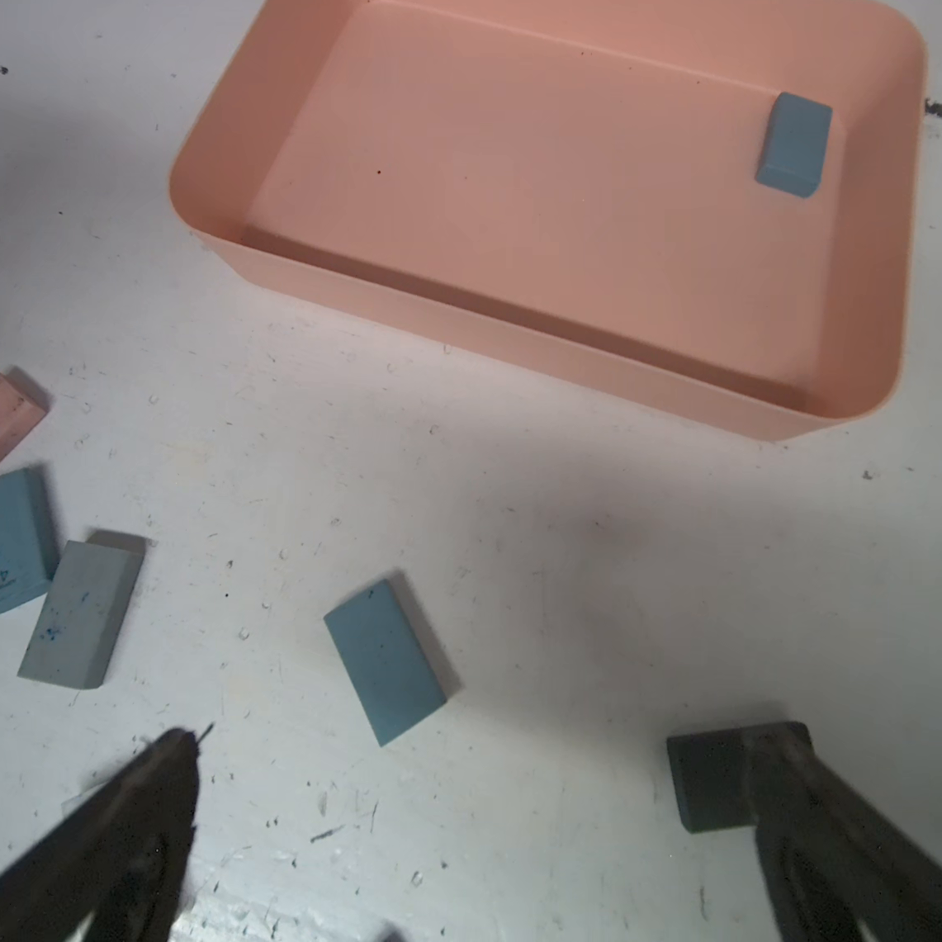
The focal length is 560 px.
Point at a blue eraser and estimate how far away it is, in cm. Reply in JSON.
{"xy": [802, 118], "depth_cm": 25.4}
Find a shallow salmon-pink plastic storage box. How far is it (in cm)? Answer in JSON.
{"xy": [471, 155], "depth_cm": 26.0}
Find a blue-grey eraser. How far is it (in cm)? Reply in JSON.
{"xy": [9, 531], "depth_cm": 20.2}
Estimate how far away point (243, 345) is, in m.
0.235
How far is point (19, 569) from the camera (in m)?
0.198
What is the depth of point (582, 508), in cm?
21.3
